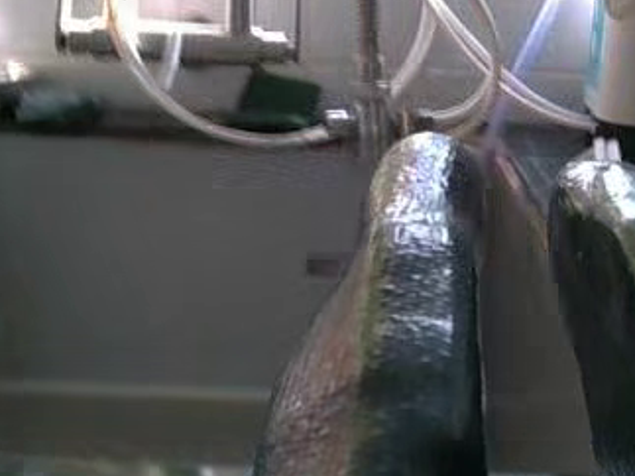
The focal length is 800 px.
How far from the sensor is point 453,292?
68 millimetres

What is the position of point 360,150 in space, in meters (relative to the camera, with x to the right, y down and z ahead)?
(0.027, -0.055, 0.491)

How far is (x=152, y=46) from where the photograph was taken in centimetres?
60.5

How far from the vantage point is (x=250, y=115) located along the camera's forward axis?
24.39 inches

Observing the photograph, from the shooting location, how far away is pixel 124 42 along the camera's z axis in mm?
596

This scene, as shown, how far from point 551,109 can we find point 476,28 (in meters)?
0.09

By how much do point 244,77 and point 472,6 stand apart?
0.20 metres

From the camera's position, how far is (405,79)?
61.8 cm

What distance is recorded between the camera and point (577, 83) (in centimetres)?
61.4

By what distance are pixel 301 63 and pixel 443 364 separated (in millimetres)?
588

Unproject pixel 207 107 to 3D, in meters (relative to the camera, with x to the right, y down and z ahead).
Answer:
(-0.086, -0.104, 0.629)

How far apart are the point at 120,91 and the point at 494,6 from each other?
30.3 centimetres

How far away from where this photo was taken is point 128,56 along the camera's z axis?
1.953 ft

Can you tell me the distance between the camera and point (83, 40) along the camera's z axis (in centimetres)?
61.5

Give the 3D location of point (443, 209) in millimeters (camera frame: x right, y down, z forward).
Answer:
(13, -3, 80)

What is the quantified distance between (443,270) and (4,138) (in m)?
0.61

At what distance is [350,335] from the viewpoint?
6.4 centimetres
